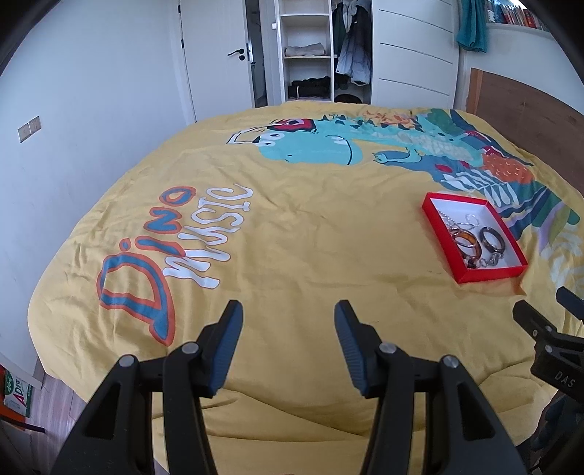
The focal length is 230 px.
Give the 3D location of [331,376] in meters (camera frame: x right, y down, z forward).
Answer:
(0.044, 0.151, 0.209)

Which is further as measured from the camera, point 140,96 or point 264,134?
point 140,96

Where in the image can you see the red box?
[490,274]

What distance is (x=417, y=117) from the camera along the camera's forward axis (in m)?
0.970

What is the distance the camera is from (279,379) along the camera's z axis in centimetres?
20.9

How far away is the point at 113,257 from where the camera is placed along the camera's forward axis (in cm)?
34.9

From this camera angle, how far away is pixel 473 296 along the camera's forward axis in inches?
10.35

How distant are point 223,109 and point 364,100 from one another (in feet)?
4.322

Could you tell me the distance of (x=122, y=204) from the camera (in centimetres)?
51.1

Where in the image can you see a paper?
(16, 397)

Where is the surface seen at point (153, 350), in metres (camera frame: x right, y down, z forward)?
(-0.178, 0.143, 0.221)

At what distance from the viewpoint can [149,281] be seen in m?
0.304

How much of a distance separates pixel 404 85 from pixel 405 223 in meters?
1.533

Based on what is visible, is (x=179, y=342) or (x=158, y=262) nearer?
(x=179, y=342)

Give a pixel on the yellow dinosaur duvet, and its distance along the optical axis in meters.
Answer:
(292, 227), 0.399 meters

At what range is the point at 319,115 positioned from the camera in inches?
36.76

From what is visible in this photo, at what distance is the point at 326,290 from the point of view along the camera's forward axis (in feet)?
0.967

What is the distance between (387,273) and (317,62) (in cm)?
195.3

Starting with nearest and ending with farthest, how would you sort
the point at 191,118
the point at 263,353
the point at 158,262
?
the point at 263,353 → the point at 158,262 → the point at 191,118

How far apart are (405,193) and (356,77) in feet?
4.493
